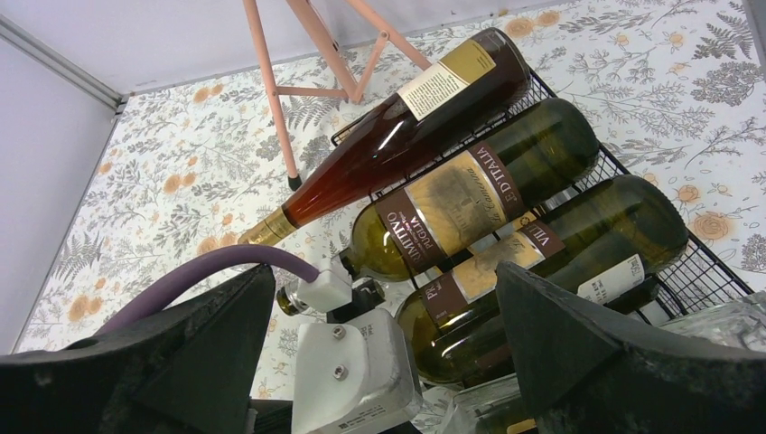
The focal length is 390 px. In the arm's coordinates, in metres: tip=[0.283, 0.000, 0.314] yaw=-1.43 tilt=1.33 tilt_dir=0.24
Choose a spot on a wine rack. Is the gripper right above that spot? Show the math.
Wine rack: pixel (697, 280)
Going straight down, the gripper lands at: (459, 329)
Gap right in the picture ~ 0.200 m
Gap up in the picture ~ 0.059 m
Picture right, in the arm's axes = (cos(yaw), sin(yaw)) = (cos(-1.43), sin(-1.43)) = (0.140, -0.990)
Picture up, in the arm's axes = (-sin(yaw), cos(yaw)) = (0.990, 0.140)
Move = gap right * picture right + gap up * picture up = 0.200 * (0.140, -0.990) + 0.059 * (0.990, 0.140) = (0.086, -0.190) m
Goal = tip + move = (0.283, 0.000) + (0.086, -0.190) = (0.369, -0.190) m
Length of the move = sqrt(0.086**2 + (-0.190)**2) = 0.209 m
Lined up (within 0.02 m)? 0.209 >= 0.02, so no
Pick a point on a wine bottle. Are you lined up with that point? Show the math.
Wine bottle: pixel (474, 81)
Going straight down, the gripper lands at: (459, 329)
Gap right in the picture ~ 0.032 m
Gap up in the picture ~ 0.203 m
Picture right, in the arm's axes = (cos(yaw), sin(yaw)) = (cos(-1.43), sin(-1.43)) = (0.140, -0.990)
Picture up, in the arm's axes = (-sin(yaw), cos(yaw)) = (0.990, 0.140)
Move = gap right * picture right + gap up * picture up = 0.032 * (0.140, -0.990) + 0.203 * (0.990, 0.140) = (0.205, -0.003) m
Goal = tip + move = (0.283, 0.000) + (0.205, -0.003) = (0.488, -0.003) m
Length of the move = sqrt(0.205**2 + (-0.003)**2) = 0.205 m
Lined up (within 0.02 m)? 0.205 >= 0.02, so no
